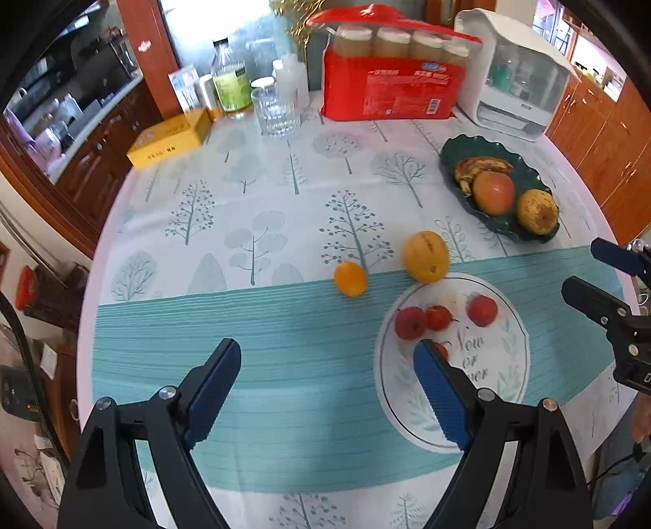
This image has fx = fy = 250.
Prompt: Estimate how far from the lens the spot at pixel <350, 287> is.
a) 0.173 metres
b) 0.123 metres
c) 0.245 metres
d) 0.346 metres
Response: c) 0.245 metres

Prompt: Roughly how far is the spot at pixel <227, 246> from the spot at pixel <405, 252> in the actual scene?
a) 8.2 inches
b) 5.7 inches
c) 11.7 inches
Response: a) 8.2 inches

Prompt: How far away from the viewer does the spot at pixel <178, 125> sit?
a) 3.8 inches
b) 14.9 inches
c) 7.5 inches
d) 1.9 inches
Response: b) 14.9 inches

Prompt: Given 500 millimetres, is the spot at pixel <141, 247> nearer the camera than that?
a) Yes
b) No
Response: a) Yes

